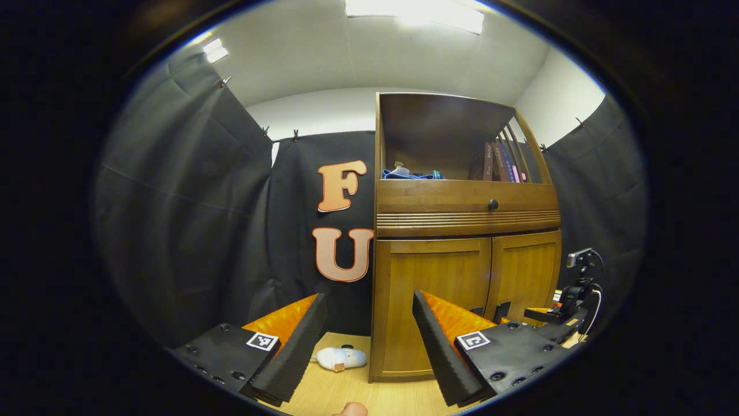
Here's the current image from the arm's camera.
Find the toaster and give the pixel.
Toaster not visible.

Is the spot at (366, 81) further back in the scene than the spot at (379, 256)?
Yes.

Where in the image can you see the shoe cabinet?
(467, 231)

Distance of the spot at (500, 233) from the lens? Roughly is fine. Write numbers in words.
Thirty-six centimetres.

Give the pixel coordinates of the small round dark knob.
(492, 204)

